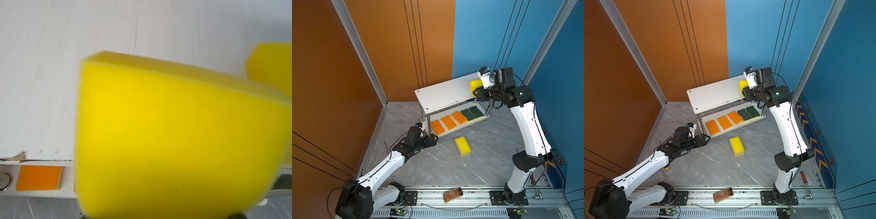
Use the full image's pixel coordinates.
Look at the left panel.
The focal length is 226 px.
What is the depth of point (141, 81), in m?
0.068
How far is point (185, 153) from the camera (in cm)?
7.2
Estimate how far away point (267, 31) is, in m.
0.229
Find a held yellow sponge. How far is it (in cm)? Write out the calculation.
Location: (177, 134)
Edge pixels: (74, 164), (265, 193)
Size in the image = sqrt((265 - 74)^2 + (193 - 164)^2) = 193 px
Physical size: about 6.6 cm
Depth = focal length * physical size / size in the image = 226 * 6.6 / 193 = 7.7 cm
